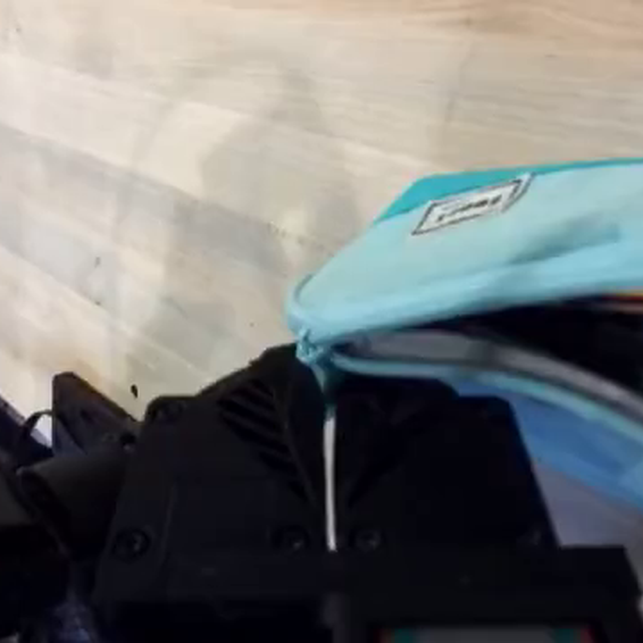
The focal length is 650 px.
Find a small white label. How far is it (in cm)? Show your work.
Location: (484, 202)
Edge pixels: (422, 219), (523, 190)
Size in pixels = √((523 − 422)² + (219 − 190)²) = 105 px
Physical size ≈ 3.0 cm
Depth = focal length × physical size / size in pixels = 650 × 3.0 / 105 = 18.6 cm
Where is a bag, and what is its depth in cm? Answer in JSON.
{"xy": [501, 240], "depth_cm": 16.8}
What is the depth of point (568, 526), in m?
0.231
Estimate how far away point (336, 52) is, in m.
0.262
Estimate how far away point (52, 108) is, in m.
0.408
